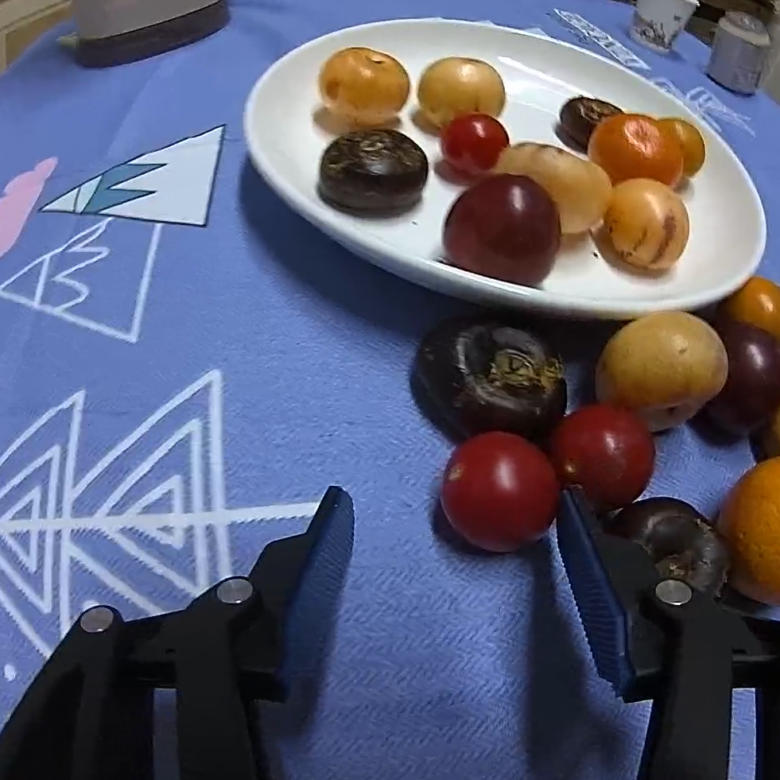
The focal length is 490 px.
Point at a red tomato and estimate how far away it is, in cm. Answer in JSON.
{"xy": [500, 490], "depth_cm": 11.3}
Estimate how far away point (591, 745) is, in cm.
10.1
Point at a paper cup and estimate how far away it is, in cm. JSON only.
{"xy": [663, 9], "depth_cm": 39.8}
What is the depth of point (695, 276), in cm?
18.9
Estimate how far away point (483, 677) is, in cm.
11.0
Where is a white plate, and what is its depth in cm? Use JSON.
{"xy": [544, 71], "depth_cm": 28.0}
